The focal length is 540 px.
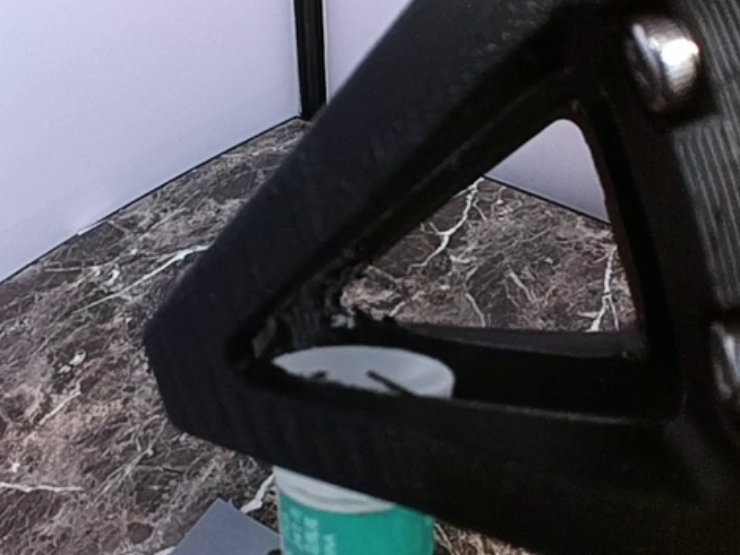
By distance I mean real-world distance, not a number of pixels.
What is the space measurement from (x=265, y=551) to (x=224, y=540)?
26mm

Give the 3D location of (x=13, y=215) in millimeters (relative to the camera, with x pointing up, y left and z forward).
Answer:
(68, 380, 490)

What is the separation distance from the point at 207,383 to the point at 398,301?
39.3cm

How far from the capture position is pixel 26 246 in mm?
515

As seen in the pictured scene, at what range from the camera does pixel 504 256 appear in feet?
1.634

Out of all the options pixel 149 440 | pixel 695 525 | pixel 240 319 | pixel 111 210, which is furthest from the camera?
pixel 111 210

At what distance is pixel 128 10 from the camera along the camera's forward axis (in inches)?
19.99

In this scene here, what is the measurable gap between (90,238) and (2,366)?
0.185 metres

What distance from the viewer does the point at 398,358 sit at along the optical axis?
2.81 inches

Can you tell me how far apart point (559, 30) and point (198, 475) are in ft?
1.137

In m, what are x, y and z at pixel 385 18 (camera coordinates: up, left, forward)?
(0.346, -0.023, 0.667)

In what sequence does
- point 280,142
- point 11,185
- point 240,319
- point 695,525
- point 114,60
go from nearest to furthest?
1. point 695,525
2. point 240,319
3. point 11,185
4. point 114,60
5. point 280,142

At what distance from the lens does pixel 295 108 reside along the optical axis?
0.796m

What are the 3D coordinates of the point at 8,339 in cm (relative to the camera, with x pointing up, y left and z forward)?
(-5.6, 32.5, 41.1)

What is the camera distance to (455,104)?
3.9 cm

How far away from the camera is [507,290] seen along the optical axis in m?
0.462

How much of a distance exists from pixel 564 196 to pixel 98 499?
57.3 cm

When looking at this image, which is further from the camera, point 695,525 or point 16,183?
point 16,183

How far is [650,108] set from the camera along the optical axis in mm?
33

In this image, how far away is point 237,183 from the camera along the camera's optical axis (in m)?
0.605

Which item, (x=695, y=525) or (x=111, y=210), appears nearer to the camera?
(x=695, y=525)

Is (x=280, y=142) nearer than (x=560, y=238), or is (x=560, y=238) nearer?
(x=560, y=238)

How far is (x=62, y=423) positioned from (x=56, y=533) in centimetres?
9.3
